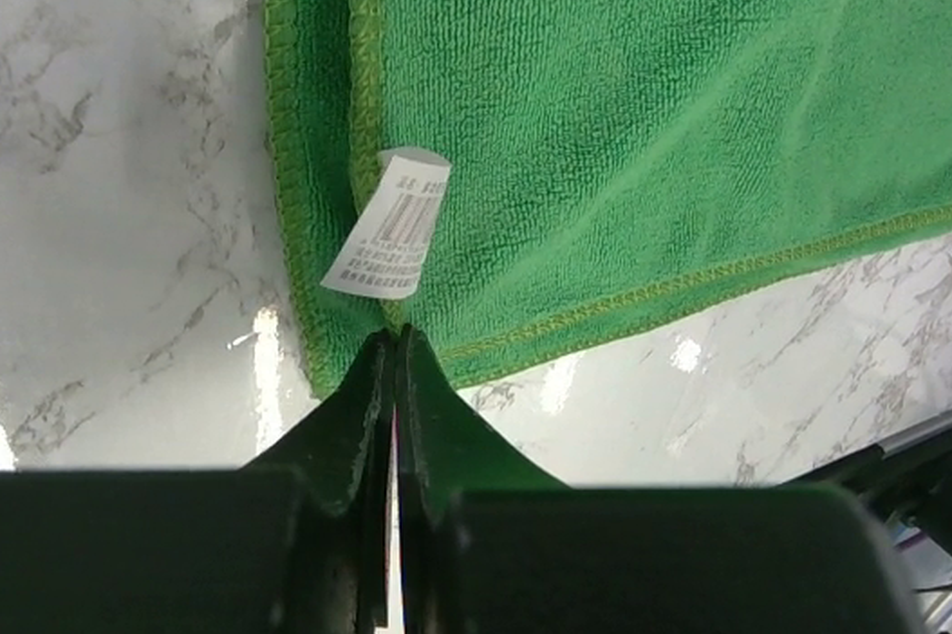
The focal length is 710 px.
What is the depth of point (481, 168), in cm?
14.1
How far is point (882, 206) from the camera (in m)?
0.216
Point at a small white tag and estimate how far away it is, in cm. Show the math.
Pixel: (382, 257)
Opposite edges: (364, 294), (431, 152)
Apparent size = sqrt((431 - 364)**2 + (294 - 152)**2) = 157 px
Physical size ~ 3.0 cm
Depth = focal length * physical size / apparent size = 710 * 3.0 / 157 = 13.6 cm
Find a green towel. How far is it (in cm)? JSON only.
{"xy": [678, 42], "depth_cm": 14.5}
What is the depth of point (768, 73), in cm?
16.1
